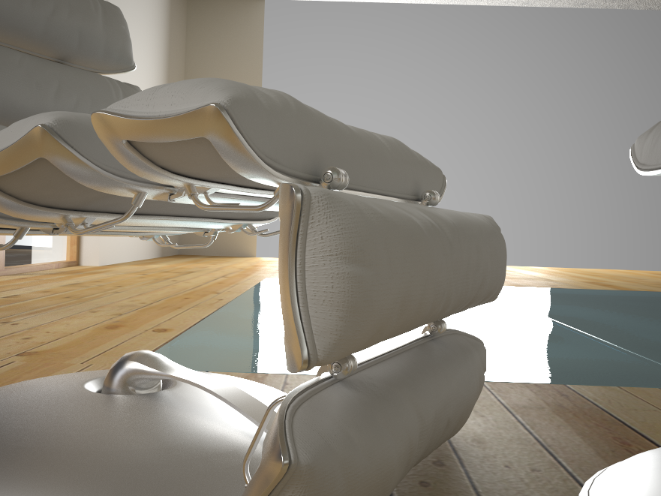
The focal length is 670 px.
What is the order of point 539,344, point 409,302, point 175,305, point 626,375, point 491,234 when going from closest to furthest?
point 409,302, point 491,234, point 626,375, point 539,344, point 175,305

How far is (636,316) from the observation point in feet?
7.92

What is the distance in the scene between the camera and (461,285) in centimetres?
66

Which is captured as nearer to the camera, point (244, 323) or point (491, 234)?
point (491, 234)

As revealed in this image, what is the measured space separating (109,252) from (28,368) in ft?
10.8

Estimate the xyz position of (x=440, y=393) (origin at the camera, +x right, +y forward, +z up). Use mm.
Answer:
(116, 707, -153)

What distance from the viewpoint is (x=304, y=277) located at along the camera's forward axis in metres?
0.43

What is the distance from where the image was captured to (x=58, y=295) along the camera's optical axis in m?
2.45

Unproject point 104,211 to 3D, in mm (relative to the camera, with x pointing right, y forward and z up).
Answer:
(-238, 699, 38)

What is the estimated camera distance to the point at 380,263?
1.52 feet

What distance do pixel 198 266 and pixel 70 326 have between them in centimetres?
286

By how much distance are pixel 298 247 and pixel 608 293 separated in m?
3.29

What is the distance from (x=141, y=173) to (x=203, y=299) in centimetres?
198

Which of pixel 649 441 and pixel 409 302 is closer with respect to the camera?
pixel 409 302

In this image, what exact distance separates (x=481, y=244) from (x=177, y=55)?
572 centimetres

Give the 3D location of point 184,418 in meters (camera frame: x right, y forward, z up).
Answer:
(-0.16, 0.75, -0.19)

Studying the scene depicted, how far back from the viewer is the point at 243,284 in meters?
3.23

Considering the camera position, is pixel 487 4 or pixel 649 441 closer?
pixel 649 441

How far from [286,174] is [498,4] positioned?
627 cm

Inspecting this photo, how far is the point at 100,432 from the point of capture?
0.70m

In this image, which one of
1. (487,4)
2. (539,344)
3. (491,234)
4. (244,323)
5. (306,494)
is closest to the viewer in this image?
(306,494)

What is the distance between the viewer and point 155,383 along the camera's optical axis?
0.85m

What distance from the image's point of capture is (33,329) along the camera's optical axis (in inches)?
65.2
